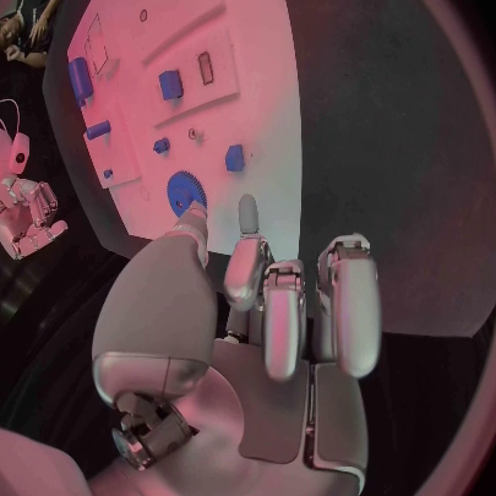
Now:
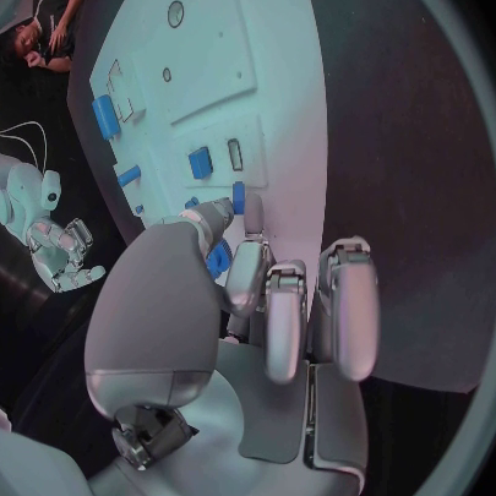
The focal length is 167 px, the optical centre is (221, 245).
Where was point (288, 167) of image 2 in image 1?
[258, 70]
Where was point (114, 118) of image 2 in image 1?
[88, 79]
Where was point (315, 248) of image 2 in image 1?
[295, 156]
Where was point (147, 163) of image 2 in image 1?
[118, 116]
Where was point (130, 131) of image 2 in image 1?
[103, 88]
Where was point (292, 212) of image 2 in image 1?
[266, 118]
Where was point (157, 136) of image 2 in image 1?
[129, 82]
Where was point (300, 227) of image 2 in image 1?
[277, 133]
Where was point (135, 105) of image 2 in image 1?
[110, 54]
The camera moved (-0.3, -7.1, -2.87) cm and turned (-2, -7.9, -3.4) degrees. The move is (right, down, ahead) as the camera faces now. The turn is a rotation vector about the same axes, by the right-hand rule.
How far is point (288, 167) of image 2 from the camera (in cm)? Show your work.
Match in image 1: (258, 70)
Lens distortion: too large to triangulate
Depth by eye: about 13.3 cm
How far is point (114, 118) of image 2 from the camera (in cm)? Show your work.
Match in image 1: (88, 79)
Lens distortion: too large to triangulate
Depth by eye: about 22.2 cm
